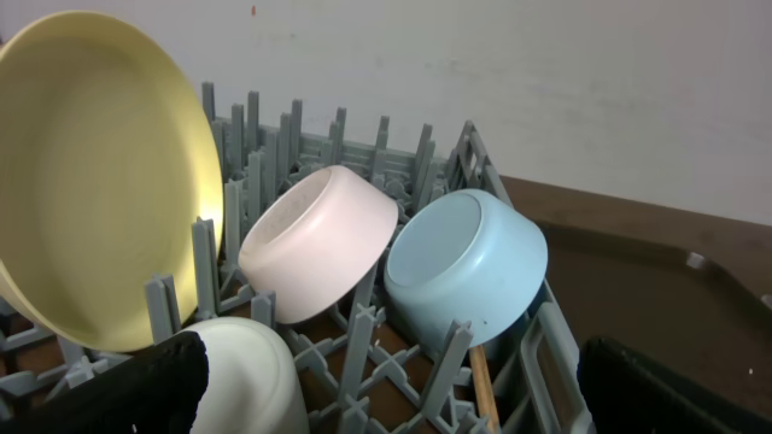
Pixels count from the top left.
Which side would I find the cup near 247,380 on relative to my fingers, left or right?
Confirmed: left.

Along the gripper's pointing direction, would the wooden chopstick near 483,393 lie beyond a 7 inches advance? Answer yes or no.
no

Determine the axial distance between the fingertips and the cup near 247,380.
31 millimetres ahead.

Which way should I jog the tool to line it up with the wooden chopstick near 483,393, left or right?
I'm going with right.

